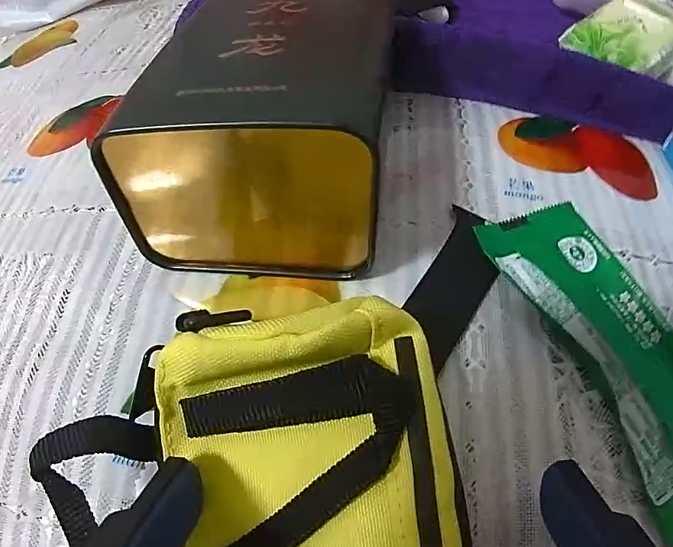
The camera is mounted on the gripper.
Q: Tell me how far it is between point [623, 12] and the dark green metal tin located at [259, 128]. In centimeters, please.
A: 24.7 centimeters
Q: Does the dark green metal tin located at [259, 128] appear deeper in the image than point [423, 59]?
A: No
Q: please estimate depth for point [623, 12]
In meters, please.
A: 0.211 meters
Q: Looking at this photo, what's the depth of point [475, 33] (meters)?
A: 0.190 meters
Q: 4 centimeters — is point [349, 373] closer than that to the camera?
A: No
